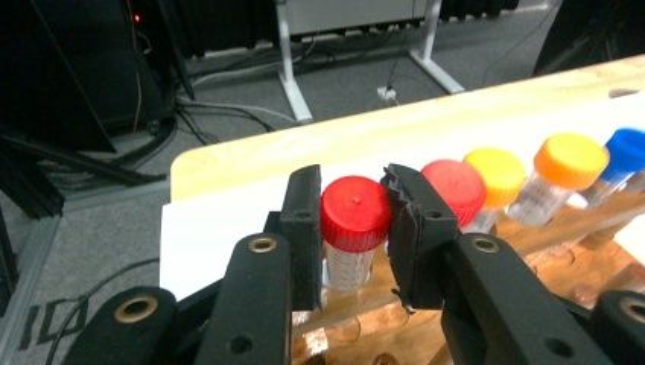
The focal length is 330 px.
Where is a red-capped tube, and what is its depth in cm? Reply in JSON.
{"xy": [352, 234], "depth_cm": 8.7}
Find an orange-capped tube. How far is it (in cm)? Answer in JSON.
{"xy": [562, 172], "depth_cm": 11.6}
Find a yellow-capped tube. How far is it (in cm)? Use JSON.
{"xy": [501, 178], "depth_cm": 10.7}
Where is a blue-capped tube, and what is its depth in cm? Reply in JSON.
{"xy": [627, 152], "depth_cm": 12.6}
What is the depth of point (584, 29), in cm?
122.2
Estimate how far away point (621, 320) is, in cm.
5.4
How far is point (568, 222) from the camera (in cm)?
14.4
